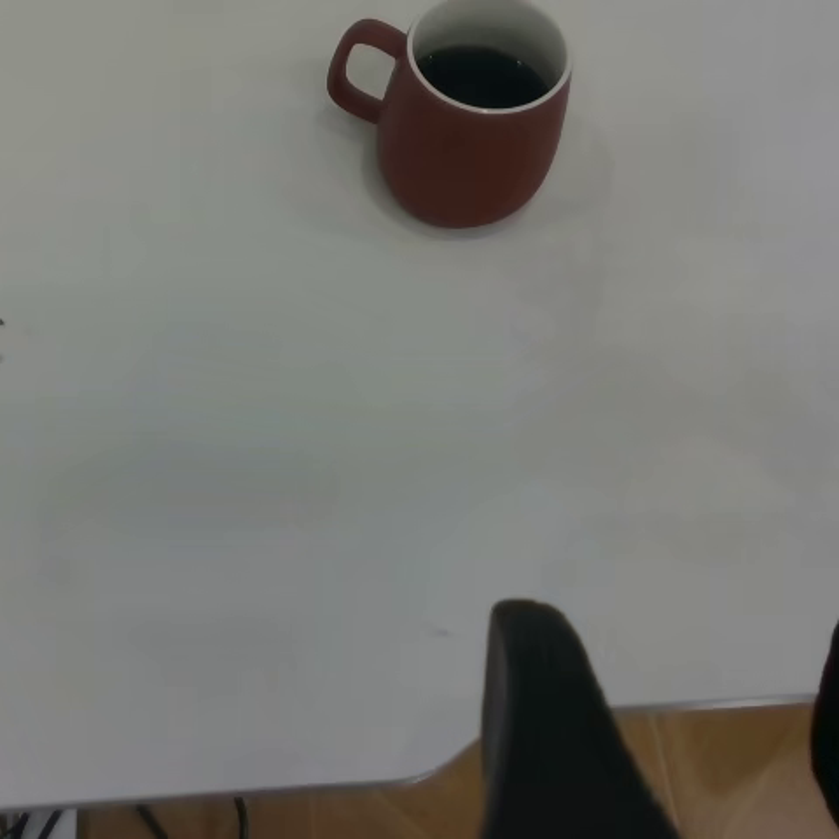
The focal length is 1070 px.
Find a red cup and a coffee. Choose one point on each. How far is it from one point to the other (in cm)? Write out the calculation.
Red cup: pixel (460, 165), depth ≈ 52.5 cm
Coffee: pixel (479, 77), depth ≈ 56.1 cm
Difference in the image plane ≈ 5.6 cm
Depth difference = 56.1 − 52.5 = 3.6 cm
Total distance = √(difference in the image plane² + depth difference²) = √(5.6² + 3.6²) = 6.7 cm
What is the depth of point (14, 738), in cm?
45.5
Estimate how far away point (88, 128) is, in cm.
59.6
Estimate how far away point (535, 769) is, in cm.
8.6
